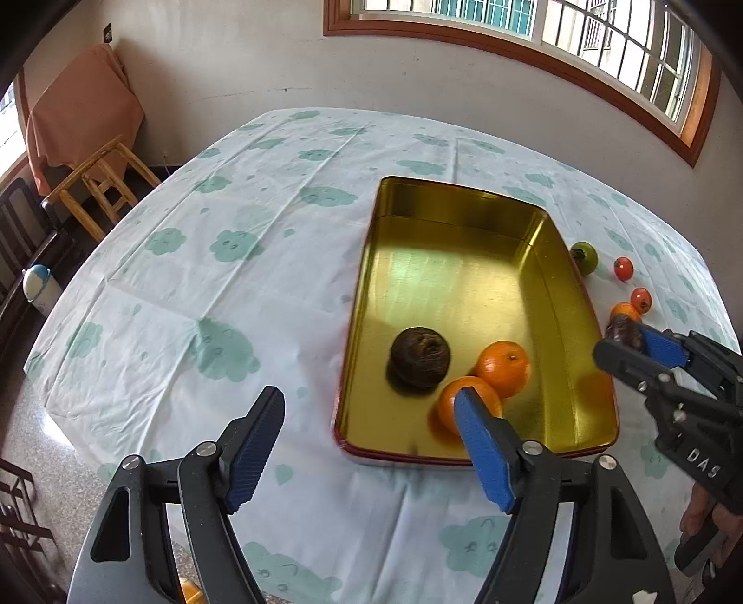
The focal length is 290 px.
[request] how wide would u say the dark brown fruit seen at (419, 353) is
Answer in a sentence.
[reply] It measures about 1.5 inches.
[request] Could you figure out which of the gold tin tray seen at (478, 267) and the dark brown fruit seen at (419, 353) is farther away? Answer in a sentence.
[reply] It would be the gold tin tray.
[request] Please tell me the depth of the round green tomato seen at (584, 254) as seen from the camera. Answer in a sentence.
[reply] Its depth is about 9.4 inches.
